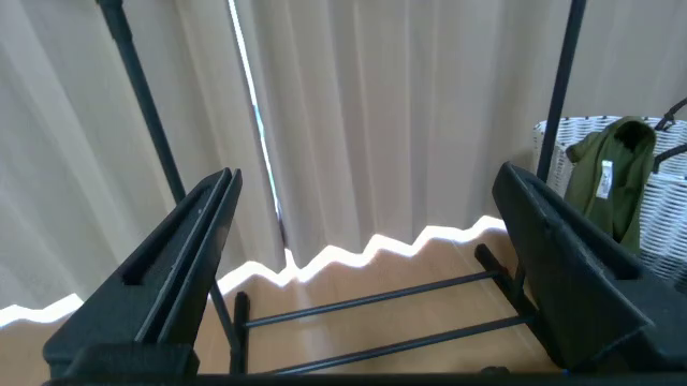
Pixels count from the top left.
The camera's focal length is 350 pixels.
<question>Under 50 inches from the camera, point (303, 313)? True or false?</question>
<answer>true</answer>
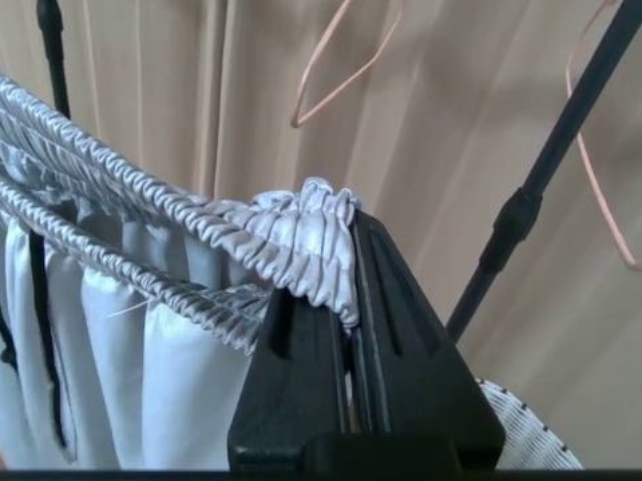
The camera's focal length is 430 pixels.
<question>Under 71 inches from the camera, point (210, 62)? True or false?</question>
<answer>true</answer>
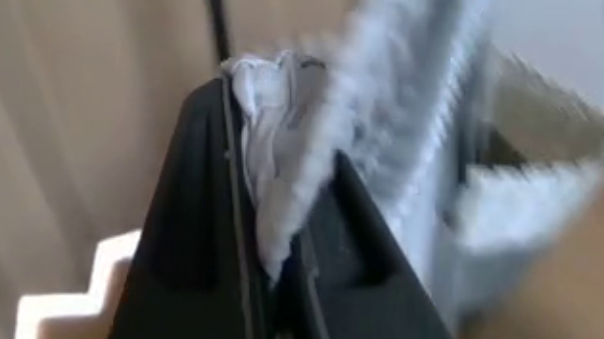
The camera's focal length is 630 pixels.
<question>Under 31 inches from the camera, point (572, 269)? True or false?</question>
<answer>false</answer>
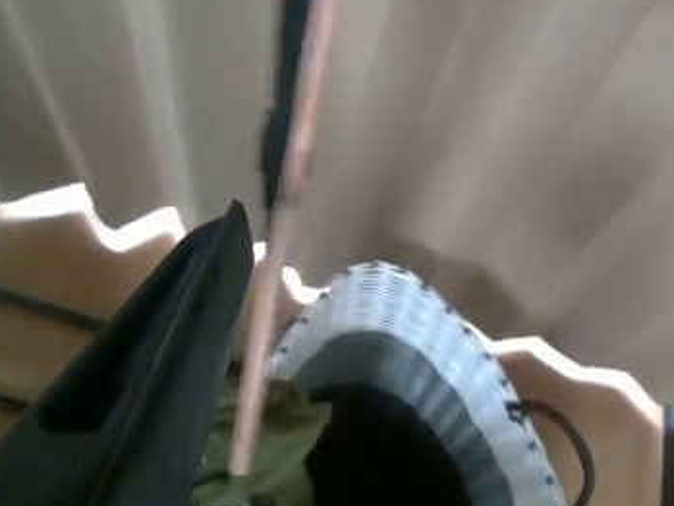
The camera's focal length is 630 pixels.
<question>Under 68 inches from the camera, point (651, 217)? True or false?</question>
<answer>true</answer>
